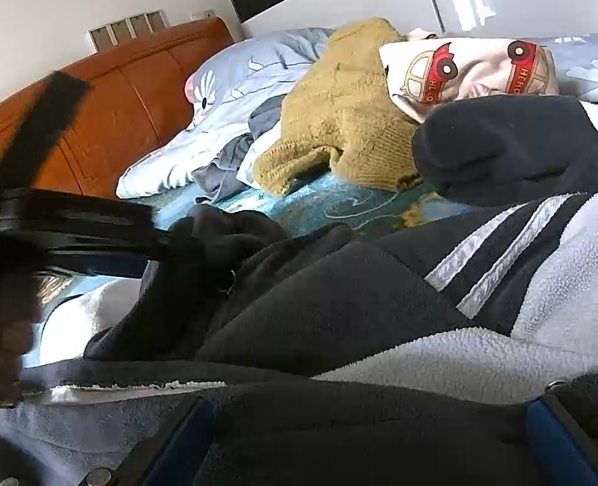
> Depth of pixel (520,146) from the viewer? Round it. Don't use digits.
twenty centimetres
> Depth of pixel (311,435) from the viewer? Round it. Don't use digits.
ten centimetres
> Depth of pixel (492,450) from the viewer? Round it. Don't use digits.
eight centimetres
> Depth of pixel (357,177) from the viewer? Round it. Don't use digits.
thirty-eight centimetres
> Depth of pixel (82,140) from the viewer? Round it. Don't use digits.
one hundred ten centimetres
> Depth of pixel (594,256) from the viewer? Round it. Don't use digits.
eleven centimetres
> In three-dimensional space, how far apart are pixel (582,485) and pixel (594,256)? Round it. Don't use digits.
nine centimetres
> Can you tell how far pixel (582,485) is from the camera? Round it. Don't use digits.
five centimetres
